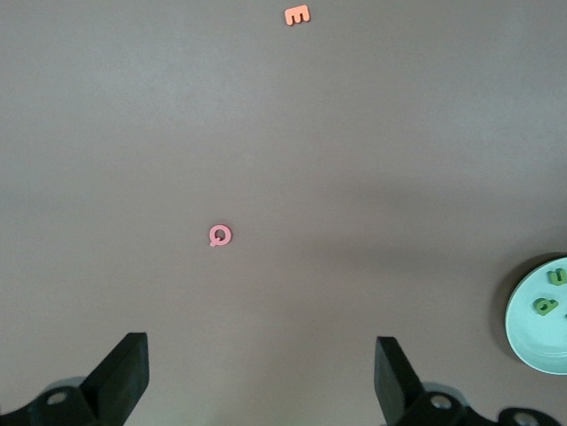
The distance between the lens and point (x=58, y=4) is 53.7 centimeters.
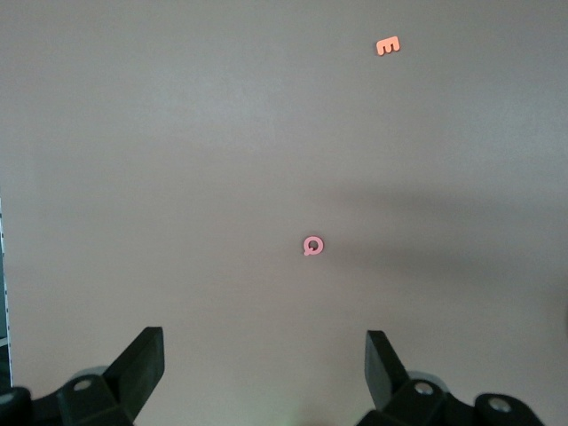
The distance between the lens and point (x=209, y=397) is 68.9 centimeters.
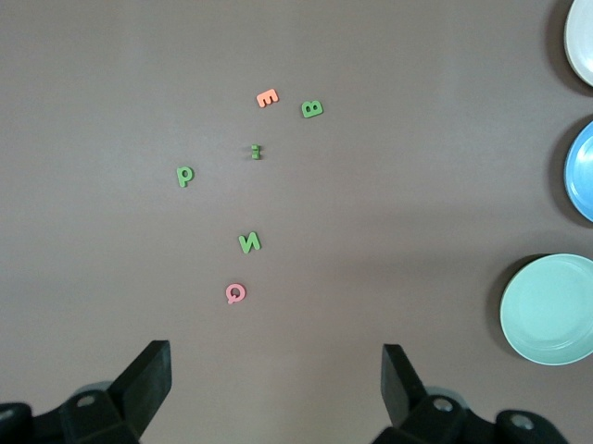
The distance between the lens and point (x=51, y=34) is 58.1 centimeters.
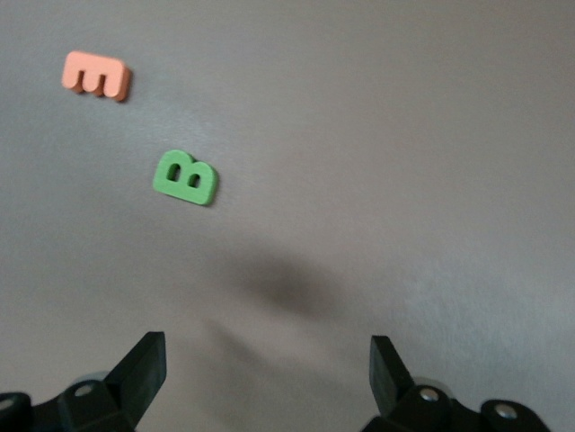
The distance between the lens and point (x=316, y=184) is 19.2 centimeters.
